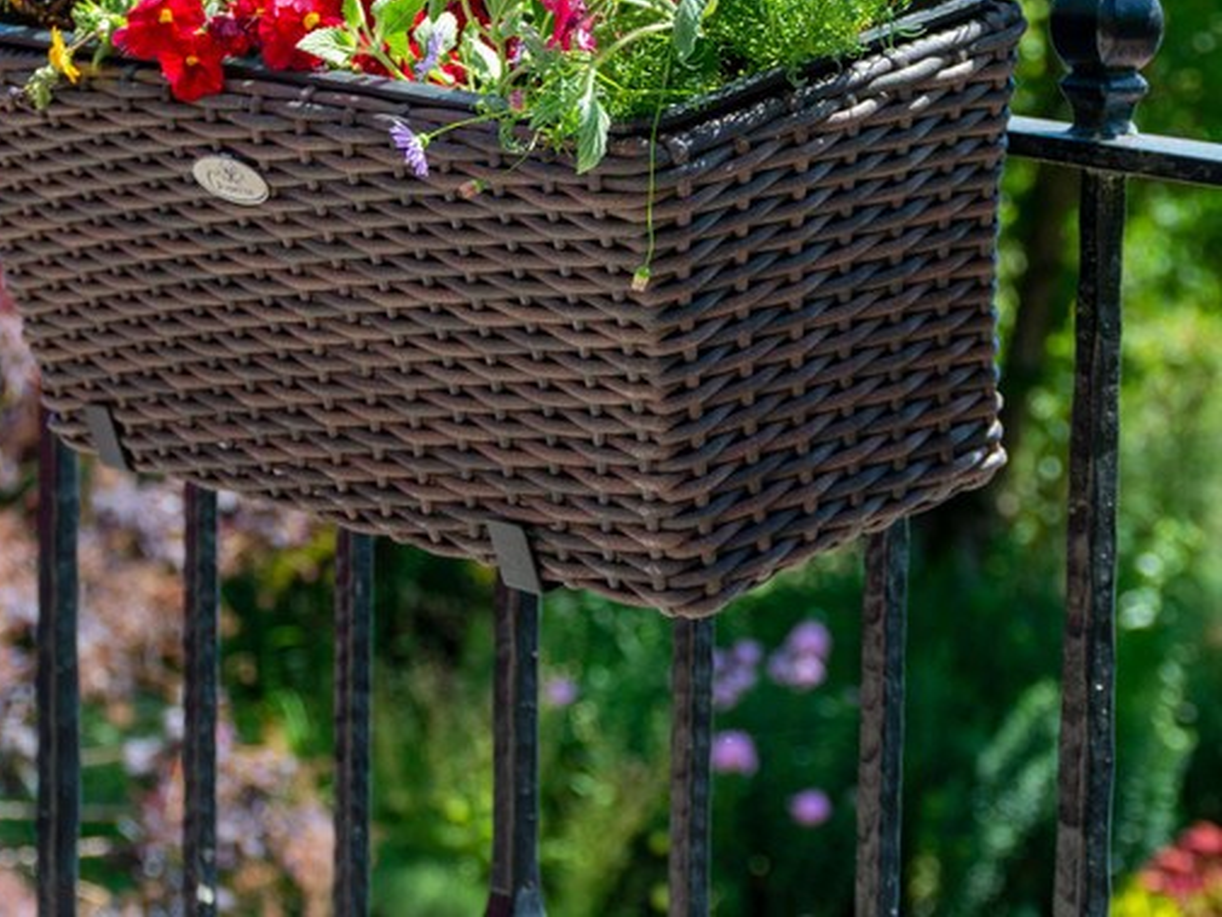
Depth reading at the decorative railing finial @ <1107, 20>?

The decorative railing finial @ <1107, 20> sits about 2.02m away.

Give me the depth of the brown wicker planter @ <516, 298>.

I'd say 1.87m.

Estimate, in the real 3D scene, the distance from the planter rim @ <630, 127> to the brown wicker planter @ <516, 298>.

Estimated: 0.12m.

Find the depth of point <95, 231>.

I'd estimate 2.08m.

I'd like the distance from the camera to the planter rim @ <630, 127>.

1.81m or so.

